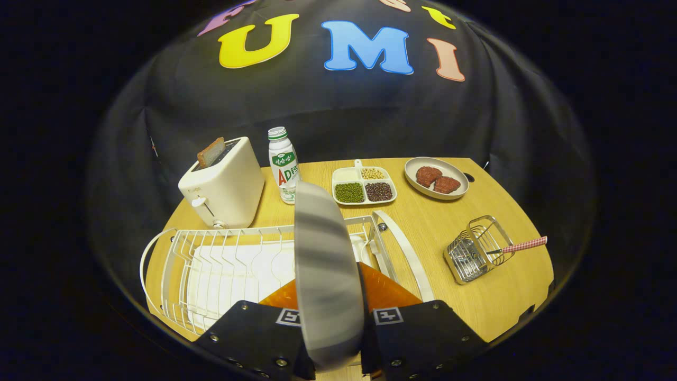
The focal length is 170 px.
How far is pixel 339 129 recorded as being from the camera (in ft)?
1.974

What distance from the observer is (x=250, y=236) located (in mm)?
308

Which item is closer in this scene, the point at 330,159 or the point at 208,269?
the point at 208,269

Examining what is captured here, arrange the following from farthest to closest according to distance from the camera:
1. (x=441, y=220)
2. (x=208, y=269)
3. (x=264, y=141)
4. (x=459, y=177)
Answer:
(x=264, y=141) > (x=459, y=177) > (x=441, y=220) > (x=208, y=269)

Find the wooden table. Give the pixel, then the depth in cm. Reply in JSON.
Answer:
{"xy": [423, 221], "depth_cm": 33.3}

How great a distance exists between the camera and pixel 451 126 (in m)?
0.635

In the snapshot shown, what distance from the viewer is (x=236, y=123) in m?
0.497

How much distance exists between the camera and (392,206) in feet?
1.240

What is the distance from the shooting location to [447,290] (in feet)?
0.670

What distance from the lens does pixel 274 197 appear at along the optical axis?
0.412 m

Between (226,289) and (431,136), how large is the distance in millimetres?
905

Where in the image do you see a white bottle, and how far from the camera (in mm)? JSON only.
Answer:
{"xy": [283, 163], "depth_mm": 311}

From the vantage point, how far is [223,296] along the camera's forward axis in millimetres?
195

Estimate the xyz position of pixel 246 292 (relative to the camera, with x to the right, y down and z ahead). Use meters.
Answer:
(-0.158, 0.179, 0.211)

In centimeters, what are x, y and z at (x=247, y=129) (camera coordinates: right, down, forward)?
(-35.2, -28.5, 52.5)

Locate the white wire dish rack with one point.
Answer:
(211, 259)

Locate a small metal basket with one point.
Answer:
(476,248)

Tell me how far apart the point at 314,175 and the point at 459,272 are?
44.2cm

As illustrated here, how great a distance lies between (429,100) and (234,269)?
895 mm

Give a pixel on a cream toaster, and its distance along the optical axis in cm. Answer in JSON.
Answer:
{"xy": [222, 182], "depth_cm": 24.3}

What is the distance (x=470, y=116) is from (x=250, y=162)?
95.9cm

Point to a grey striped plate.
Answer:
(325, 264)

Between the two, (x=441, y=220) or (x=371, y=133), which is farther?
(x=371, y=133)
